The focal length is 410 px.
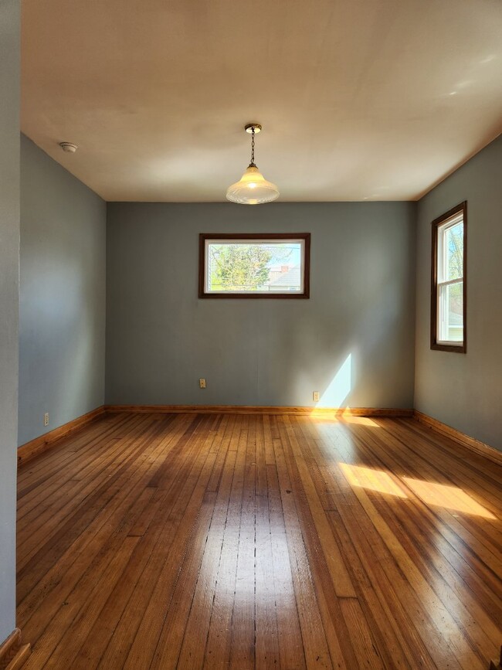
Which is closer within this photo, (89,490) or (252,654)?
(252,654)

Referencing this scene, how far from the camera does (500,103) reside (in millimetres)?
3131

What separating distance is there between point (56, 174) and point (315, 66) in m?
2.97

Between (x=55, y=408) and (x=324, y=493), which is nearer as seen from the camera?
(x=324, y=493)

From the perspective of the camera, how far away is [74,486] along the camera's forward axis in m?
2.97

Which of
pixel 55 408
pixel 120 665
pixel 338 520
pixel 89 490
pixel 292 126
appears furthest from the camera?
pixel 55 408

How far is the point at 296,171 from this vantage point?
4598 millimetres

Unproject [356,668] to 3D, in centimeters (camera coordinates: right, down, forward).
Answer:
(35, 109, 134)

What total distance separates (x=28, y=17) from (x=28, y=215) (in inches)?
72.3

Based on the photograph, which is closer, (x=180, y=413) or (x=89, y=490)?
(x=89, y=490)

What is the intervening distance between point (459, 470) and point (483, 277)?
1839 mm

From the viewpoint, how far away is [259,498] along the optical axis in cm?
279

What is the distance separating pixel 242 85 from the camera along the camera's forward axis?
9.57 ft

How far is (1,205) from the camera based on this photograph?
4.25 ft

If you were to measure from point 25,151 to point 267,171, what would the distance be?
2.42 meters

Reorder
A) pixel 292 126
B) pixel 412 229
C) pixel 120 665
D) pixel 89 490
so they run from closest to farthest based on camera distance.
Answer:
pixel 120 665 < pixel 89 490 < pixel 292 126 < pixel 412 229

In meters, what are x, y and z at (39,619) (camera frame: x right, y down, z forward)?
(-0.82, 1.09, 1.57)

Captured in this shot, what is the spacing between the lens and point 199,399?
5.74m

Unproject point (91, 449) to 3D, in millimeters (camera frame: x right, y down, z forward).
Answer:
(-1540, 1104, 3941)

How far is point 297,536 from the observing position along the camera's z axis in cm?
225

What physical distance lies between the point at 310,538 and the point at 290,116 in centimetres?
312

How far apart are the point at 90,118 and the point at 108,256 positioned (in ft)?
8.47

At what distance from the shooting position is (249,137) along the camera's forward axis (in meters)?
3.76
